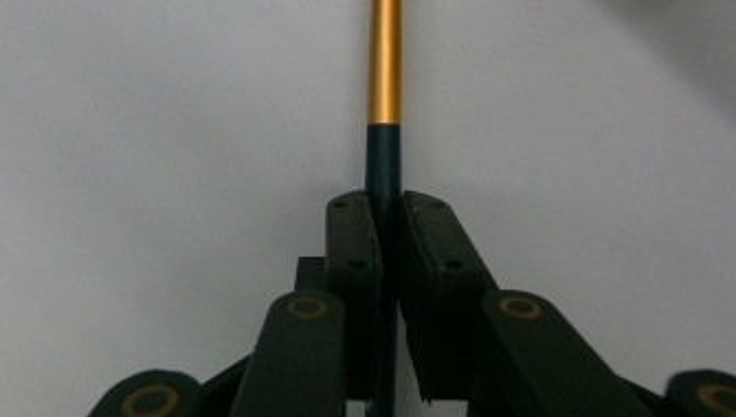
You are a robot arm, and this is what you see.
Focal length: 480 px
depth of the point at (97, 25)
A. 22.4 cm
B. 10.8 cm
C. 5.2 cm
B
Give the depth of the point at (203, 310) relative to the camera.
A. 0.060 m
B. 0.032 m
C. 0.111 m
C
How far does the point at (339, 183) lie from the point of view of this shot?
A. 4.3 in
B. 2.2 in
A
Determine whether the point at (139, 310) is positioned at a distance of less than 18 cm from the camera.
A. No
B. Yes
B
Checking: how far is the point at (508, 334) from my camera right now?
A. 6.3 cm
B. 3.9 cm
A
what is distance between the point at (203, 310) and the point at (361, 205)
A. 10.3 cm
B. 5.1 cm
B
